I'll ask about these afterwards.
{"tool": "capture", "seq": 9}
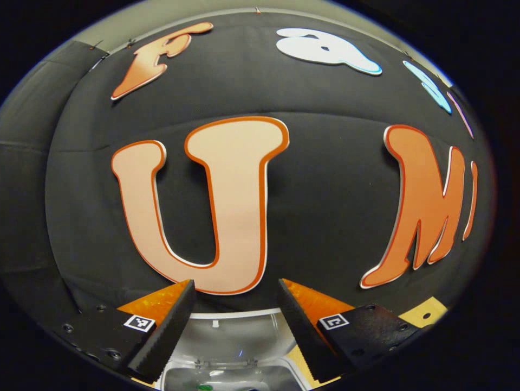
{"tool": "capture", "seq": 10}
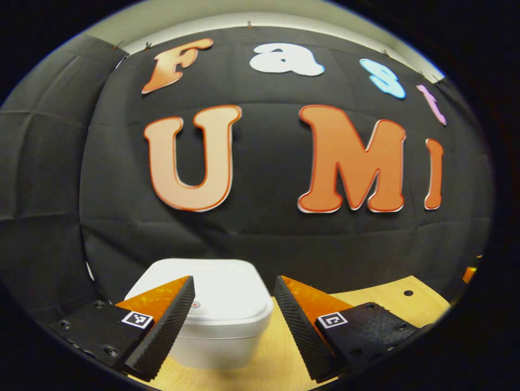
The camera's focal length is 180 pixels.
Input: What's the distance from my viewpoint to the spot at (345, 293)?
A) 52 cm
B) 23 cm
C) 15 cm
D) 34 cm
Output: A)
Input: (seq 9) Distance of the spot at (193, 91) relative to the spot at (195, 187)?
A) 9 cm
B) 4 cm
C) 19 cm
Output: C)
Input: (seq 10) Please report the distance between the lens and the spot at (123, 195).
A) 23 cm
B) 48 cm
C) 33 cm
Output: B)
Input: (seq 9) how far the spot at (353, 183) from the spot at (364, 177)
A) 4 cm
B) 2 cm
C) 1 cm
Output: B)
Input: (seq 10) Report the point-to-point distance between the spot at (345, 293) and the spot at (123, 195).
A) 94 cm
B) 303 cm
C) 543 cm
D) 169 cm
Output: A)
